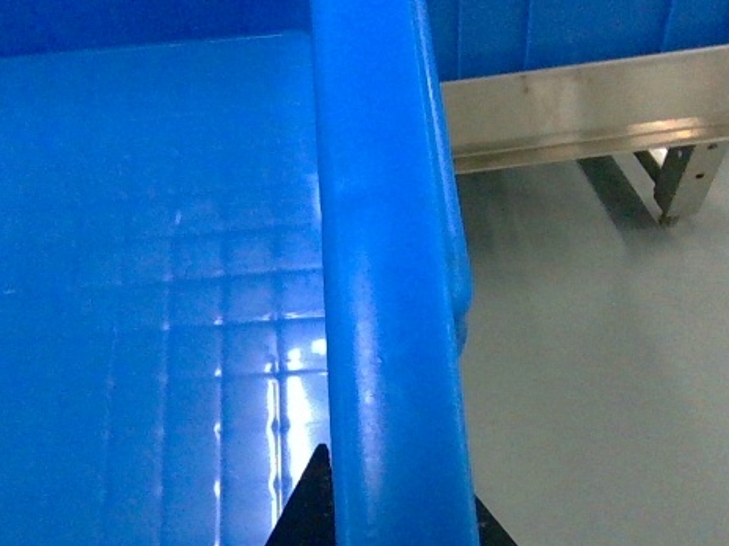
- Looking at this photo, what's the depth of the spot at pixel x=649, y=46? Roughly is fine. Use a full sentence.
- The range from the camera to the spot at pixel x=649, y=46 is 0.67 m.
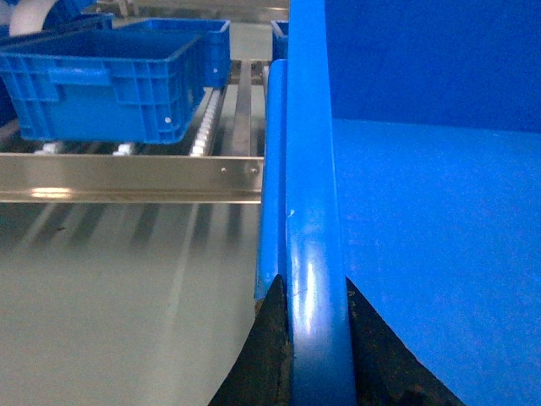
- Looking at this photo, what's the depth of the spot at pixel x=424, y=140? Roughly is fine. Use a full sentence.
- The range from the camera to the spot at pixel x=424, y=140 is 0.32 m.
